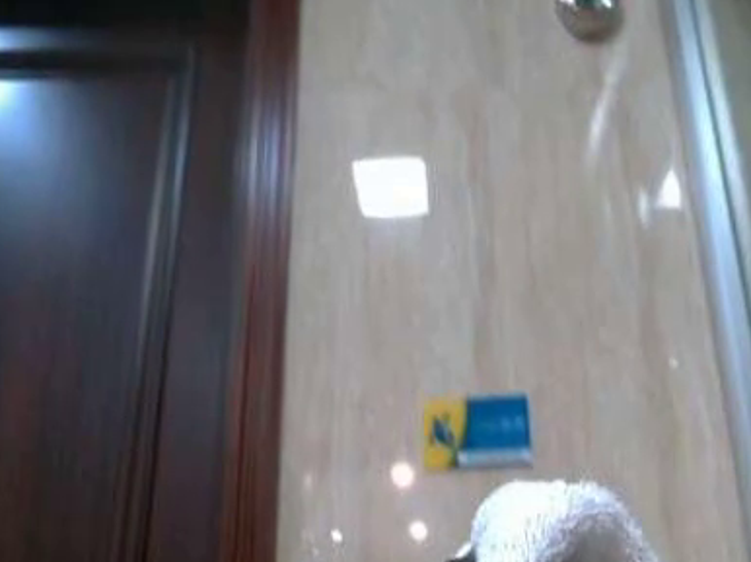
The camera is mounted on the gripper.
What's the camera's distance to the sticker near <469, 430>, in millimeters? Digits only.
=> 691
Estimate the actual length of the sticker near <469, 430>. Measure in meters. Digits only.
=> 0.112
